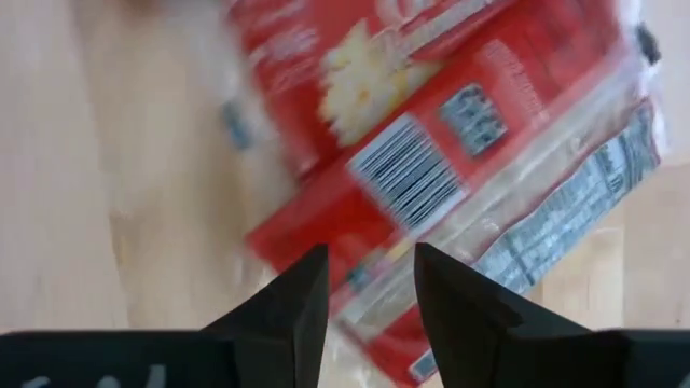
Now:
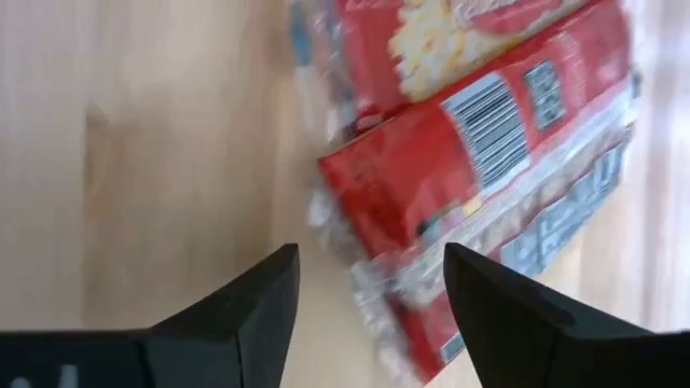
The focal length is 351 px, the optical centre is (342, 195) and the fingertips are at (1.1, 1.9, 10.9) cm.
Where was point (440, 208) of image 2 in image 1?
[362, 258]
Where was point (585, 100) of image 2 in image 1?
[542, 104]
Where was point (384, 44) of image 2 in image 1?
[312, 115]
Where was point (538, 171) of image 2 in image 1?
[479, 199]
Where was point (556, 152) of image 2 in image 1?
[506, 172]
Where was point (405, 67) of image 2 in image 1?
[341, 124]
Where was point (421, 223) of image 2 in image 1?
[346, 273]
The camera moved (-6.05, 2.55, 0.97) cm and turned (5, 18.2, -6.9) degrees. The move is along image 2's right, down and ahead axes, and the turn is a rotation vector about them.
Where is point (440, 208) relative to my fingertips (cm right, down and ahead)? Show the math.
Match in image 1: (362, 258)
Lens distortion: small
Without the rotation = (362, 258) rotated by (-5, -18.2, 6.9) degrees = (237, 288)
Disparity in x = 237 - 440 = -203 px
Pixels from centre = 237 - 342 = -105 px
Depth = (focal length * move right - pixels from centre * move ahead) / disparity = (351 * (-6.05) - (-105) * 0.97) / (-203) = (-2123.55 - (-101.85)) / (-203) = -2021.7 / (-203) = 10.0 cm
Right of the camera = (x - centre x) * depth / focal length = (440 - 342) * 10.0 / 351 = 2.8 cm
Down from the camera = (y - centre y) * depth / focal length = (208 - 195) * 10.0 / 351 = 0.4 cm
From the fingertips = (right, down, depth) - fingertips = (2.8, 0.4, 10.0) - (1.1, 1.9, 10.9) = (1.7, -1.5, -0.9) cm
Between the fingers? maybe
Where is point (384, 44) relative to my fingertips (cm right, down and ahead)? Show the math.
Match in image 1: (312, 115)
Lens distortion: small
Without the rotation = (312, 115) rotated by (-5, -18.2, 6.9) degrees = (203, 132)
Disparity in x = 203 - 384 = -181 px
Pixels from centre = 203 - 342 = -139 px
Depth = (focal length * move right - pixels from centre * move ahead) / disparity = (351 * (-6.05) - (-139) * 0.97) / (-181) = (-2123.55 - (-134.83)) / (-181) = -1988.72 / (-181) = 11.0 cm
Right of the camera = (x - centre x) * depth / focal length = (384 - 342) * 11.0 / 351 = 1.3 cm
Down from the camera = (y - centre y) * depth / focal length = (44 - 195) * 11.0 / 351 = -4.7 cm
From the fingertips = (right, down, depth) - fingertips = (1.3, -4.7, 11.0) - (1.1, 1.9, 10.9) = (0.2, -6.6, 0.1) cm
Between the fingers? no
